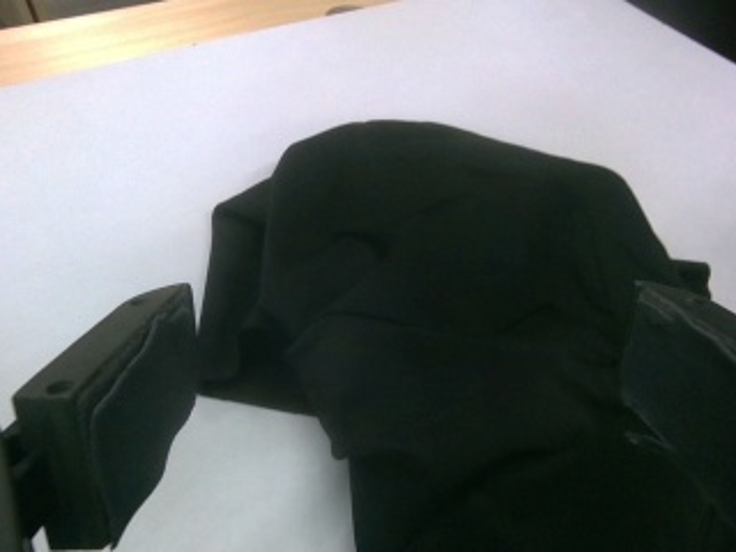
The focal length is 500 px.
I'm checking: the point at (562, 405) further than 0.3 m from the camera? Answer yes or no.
no
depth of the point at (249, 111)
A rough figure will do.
30 cm
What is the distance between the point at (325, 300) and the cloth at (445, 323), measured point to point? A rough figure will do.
5 cm
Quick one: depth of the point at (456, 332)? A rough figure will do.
20 cm
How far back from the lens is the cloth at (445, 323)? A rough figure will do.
21 cm
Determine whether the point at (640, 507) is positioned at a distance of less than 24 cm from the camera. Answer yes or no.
yes
